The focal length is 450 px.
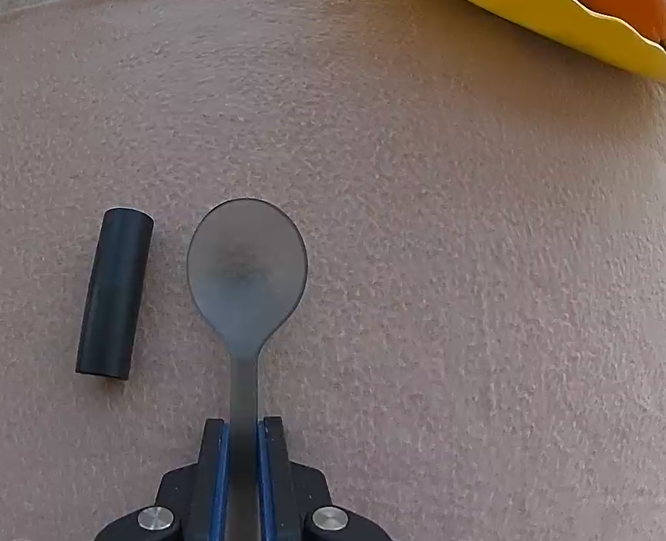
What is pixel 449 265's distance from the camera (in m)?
0.146

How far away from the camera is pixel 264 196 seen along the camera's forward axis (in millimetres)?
147

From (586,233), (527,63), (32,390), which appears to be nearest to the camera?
(32,390)

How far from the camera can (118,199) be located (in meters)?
0.141

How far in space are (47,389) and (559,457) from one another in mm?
172

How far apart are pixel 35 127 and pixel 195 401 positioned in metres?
0.132

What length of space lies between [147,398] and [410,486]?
84 mm

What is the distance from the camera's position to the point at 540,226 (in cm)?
15.7

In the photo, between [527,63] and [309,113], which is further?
[527,63]

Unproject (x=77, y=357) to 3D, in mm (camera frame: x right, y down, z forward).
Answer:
(-73, 24, 111)

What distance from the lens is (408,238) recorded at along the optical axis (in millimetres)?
147

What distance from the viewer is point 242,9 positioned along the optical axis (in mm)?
179

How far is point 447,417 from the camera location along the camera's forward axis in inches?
5.10

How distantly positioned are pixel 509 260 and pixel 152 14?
0.187 meters

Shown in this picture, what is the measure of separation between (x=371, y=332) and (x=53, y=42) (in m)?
0.197

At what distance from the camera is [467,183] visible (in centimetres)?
15.8

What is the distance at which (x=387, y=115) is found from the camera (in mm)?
165

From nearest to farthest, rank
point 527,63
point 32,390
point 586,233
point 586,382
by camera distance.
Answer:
1. point 32,390
2. point 586,382
3. point 586,233
4. point 527,63

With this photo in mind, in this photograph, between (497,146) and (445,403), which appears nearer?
(445,403)

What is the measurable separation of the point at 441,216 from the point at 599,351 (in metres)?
0.078

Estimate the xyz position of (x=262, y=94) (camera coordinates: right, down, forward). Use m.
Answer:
(-0.025, -0.069, 0.162)

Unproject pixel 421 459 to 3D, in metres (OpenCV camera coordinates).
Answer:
(0.029, 0.055, 0.124)
